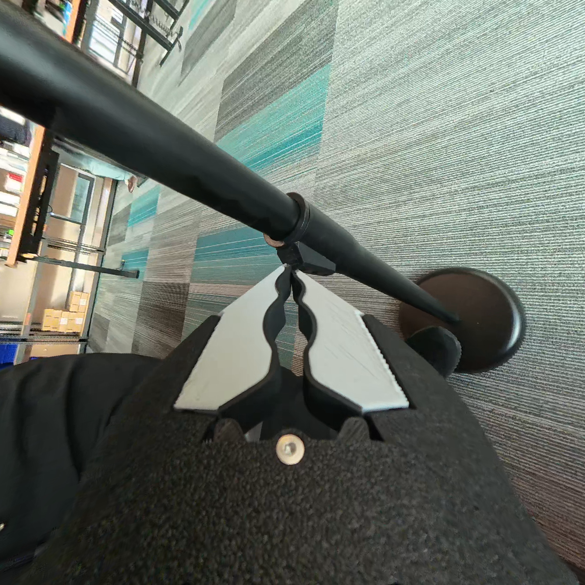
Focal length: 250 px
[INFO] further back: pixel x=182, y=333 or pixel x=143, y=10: pixel x=143, y=10
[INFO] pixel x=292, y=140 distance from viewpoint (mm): 1082
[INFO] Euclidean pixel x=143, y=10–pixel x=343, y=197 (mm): 5143
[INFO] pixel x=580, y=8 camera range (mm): 519
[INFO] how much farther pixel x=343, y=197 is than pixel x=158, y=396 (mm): 792
